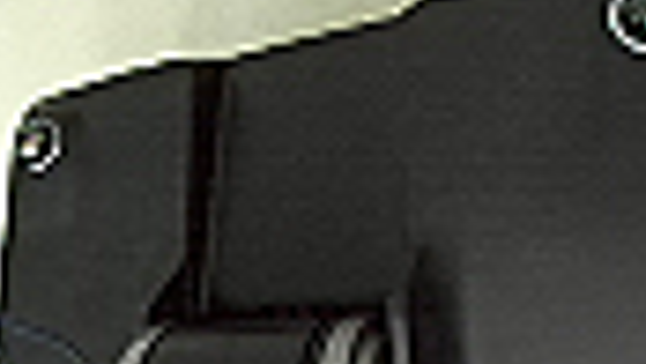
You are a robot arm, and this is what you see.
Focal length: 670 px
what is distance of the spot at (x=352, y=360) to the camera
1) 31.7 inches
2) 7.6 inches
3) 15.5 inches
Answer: 3
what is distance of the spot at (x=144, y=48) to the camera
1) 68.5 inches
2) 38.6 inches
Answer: 2
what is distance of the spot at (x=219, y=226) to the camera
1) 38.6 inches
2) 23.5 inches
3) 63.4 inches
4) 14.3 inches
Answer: 2
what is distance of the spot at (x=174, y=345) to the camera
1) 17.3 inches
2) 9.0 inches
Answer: 1
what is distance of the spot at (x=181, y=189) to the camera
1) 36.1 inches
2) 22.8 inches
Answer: 2
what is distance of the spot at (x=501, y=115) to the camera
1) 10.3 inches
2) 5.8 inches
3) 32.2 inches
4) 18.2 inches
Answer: 4
